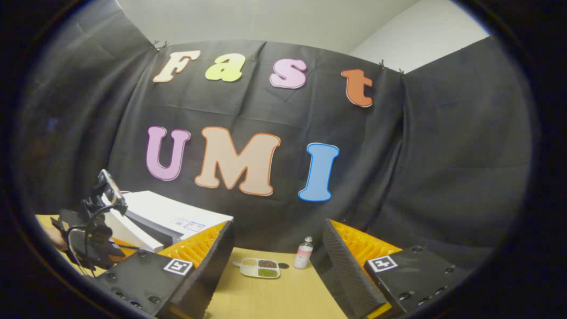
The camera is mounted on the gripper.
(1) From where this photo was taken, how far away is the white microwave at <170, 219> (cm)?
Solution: Around 41.0 centimetres.
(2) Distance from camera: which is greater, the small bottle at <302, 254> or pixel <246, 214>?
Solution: Pixel <246, 214>.
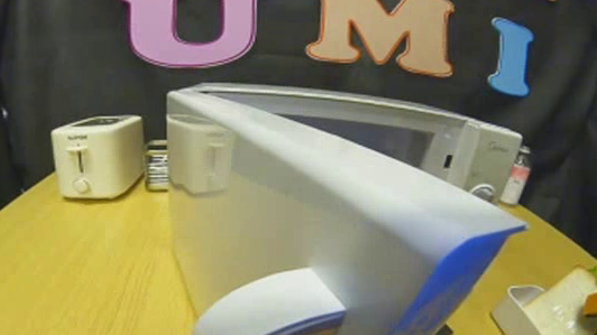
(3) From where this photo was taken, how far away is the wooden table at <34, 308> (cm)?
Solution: Around 25.0 centimetres.
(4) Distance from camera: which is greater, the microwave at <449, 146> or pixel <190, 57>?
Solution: Pixel <190, 57>.
